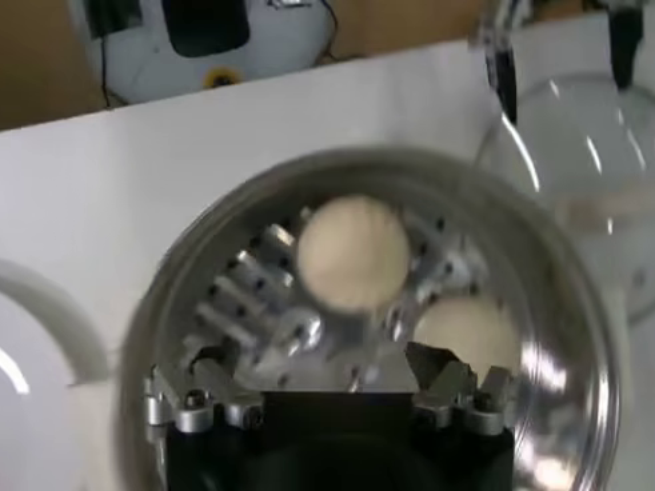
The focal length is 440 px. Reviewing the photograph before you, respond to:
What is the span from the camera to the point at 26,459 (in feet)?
1.334

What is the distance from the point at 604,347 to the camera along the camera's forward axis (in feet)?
0.921

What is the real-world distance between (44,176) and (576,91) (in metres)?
0.573

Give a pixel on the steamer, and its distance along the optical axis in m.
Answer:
(179,268), 0.269 m

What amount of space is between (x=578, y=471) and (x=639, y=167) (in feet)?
1.289

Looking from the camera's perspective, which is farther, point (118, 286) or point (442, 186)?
point (118, 286)

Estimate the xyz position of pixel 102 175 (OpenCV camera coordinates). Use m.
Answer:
(-0.222, -0.069, 0.424)

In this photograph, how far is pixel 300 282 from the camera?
12.24 inches

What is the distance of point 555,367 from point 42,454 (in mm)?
458

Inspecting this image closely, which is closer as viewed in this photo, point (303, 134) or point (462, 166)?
point (462, 166)

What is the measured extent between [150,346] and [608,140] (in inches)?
20.86

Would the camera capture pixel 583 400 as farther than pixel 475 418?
Yes

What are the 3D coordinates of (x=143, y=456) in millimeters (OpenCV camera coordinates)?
(-108, 123, 250)

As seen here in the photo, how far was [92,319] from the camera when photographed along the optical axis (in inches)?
16.68

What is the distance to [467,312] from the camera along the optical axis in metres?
0.309

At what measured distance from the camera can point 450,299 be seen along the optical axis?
1.068 ft

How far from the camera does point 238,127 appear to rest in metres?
0.447

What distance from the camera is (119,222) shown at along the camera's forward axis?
42.7 cm
